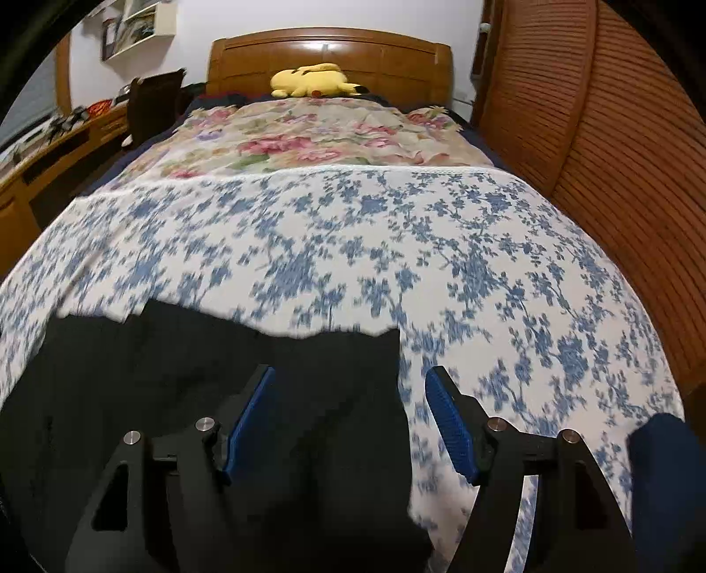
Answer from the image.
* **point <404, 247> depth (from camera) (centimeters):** 35.0
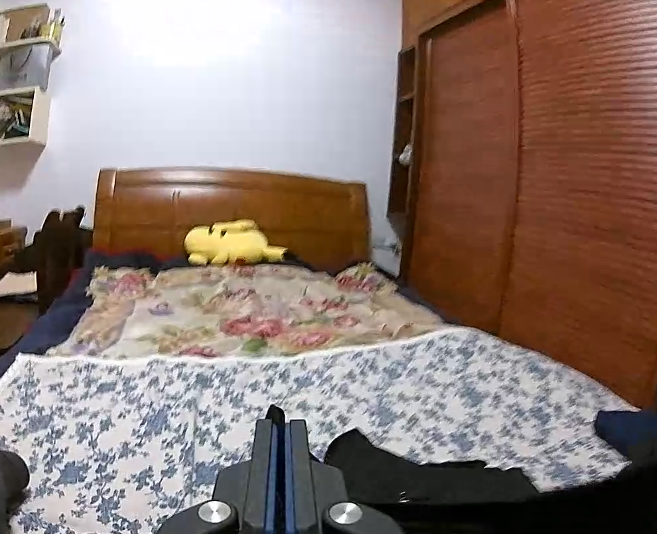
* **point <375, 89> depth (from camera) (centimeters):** 232.6
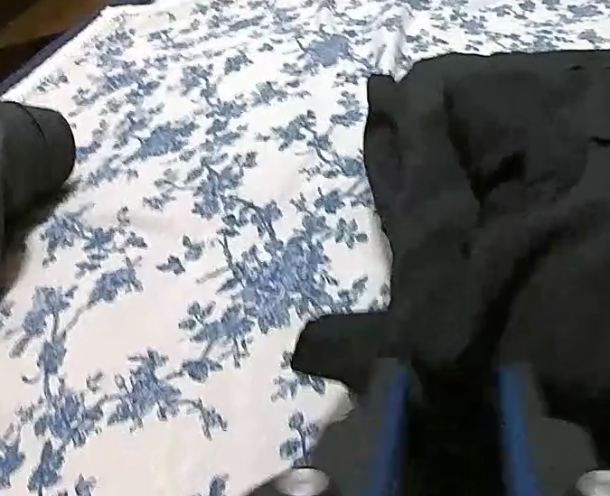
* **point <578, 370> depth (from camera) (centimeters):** 13.0
